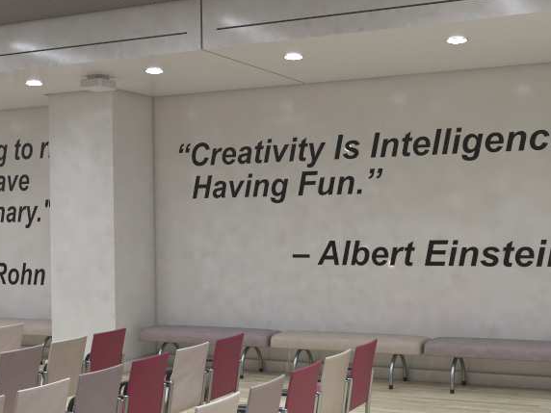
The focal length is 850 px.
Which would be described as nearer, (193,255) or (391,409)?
(391,409)

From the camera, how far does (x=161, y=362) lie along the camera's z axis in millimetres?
6331

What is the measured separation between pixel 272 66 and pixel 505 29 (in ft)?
8.90

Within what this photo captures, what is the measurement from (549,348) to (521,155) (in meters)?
2.10

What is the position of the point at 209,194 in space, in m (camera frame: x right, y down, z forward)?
(-0.84, -0.15, 10.98)

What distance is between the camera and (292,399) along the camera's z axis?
18.1 feet

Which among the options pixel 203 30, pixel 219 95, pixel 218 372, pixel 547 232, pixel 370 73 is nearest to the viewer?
pixel 218 372

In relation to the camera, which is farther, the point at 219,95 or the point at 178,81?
the point at 219,95

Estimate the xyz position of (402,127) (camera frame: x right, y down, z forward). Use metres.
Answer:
(1.46, -0.91, 9.79)

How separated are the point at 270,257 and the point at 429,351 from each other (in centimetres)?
247

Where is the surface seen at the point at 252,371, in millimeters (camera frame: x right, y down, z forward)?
(-276, 2031, 10545)

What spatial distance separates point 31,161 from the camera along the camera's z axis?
12.3 m

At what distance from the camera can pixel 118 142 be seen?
421 inches

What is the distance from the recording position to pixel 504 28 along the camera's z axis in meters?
7.36

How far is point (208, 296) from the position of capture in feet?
36.0

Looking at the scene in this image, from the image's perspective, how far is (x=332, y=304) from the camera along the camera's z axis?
10.2m

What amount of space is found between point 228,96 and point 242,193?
123 centimetres

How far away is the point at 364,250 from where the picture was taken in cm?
999

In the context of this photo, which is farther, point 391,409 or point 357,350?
point 391,409

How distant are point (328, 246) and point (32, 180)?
466 centimetres

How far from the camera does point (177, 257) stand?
11.2 metres

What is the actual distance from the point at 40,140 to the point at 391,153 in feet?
17.2

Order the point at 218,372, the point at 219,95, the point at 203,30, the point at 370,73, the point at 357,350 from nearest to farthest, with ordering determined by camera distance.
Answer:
the point at 357,350 → the point at 218,372 → the point at 203,30 → the point at 370,73 → the point at 219,95
